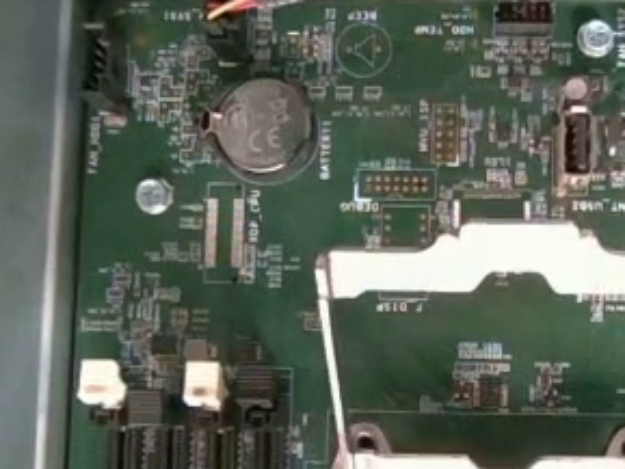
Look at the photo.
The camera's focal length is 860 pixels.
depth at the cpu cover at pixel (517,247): 5.0 in
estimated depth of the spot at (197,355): 7.2 in
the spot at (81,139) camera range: 7.8 in
